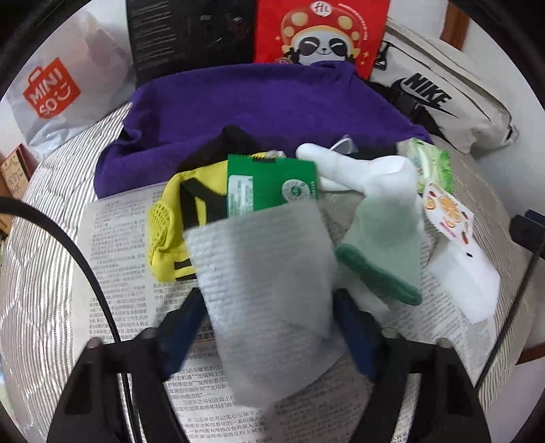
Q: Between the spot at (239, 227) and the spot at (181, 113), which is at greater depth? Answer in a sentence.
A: From the camera's viewpoint, the farther of the spot at (239, 227) and the spot at (181, 113) is the spot at (181, 113).
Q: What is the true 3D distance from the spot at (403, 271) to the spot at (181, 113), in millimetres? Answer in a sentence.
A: The 3D distance between the spot at (403, 271) and the spot at (181, 113) comes to 276 millimetres.
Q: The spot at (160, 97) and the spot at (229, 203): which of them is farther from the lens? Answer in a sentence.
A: Depth comparison of the spot at (160, 97) and the spot at (229, 203): the farther is the spot at (160, 97).
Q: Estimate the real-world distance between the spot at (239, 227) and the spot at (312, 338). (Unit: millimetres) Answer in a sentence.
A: The spot at (312, 338) lies at a distance from the spot at (239, 227) of about 66 millimetres.
